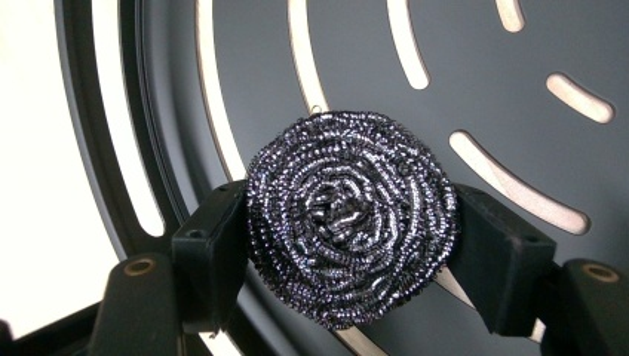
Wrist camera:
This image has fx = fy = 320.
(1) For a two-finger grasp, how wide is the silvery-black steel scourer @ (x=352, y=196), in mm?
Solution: My estimate is 50 mm.
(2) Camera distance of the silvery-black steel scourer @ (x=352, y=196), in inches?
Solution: It's about 3 in away.
